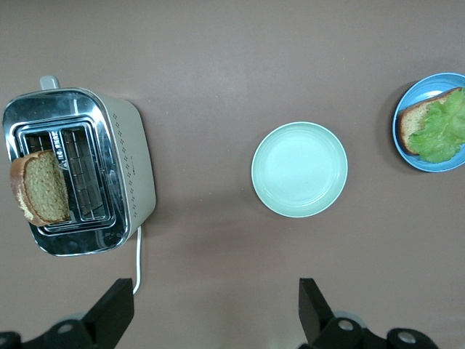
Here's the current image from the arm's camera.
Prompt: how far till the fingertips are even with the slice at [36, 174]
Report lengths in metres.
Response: About 0.227 metres.

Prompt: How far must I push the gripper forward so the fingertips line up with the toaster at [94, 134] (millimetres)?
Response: About 246 millimetres.

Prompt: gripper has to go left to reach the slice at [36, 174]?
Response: Yes.

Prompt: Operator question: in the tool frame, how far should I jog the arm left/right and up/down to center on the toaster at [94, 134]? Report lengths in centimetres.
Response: 19.1 centimetres left, 10.3 centimetres up.

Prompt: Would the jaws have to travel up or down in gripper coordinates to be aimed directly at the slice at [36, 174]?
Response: Up.

